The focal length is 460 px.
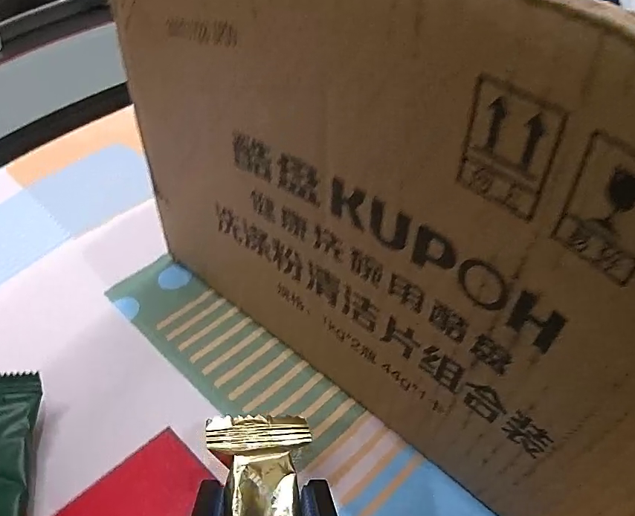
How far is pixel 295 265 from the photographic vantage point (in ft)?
0.493

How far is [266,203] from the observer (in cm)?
14.3

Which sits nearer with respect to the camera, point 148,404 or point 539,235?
point 539,235

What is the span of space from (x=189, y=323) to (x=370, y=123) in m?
0.138

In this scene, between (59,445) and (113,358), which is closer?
(59,445)

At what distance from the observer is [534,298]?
0.089m

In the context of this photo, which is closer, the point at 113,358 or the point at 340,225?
the point at 340,225

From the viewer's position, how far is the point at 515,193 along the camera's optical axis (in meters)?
0.082

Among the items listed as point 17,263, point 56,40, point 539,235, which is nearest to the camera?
point 539,235

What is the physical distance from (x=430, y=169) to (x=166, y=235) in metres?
0.156

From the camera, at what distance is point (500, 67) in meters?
0.071

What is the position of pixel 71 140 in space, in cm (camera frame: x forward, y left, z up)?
(36.2, 21.2, 11.7)

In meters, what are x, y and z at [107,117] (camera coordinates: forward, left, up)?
(0.396, 0.193, 0.145)

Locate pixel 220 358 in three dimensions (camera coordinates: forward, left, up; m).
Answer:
(0.186, 0.041, -0.042)

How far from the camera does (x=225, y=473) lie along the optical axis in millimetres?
147

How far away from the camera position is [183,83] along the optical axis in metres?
0.138

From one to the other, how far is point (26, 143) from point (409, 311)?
49.87 inches

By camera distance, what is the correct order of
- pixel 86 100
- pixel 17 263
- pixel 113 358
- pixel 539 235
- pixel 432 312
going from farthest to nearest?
pixel 86 100 > pixel 17 263 > pixel 113 358 > pixel 432 312 > pixel 539 235

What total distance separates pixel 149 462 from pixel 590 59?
0.174 meters

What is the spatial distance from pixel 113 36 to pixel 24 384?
4.085 ft

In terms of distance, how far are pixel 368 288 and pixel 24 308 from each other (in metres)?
0.184

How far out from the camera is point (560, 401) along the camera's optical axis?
9.5 centimetres

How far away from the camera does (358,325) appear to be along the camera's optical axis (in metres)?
0.142
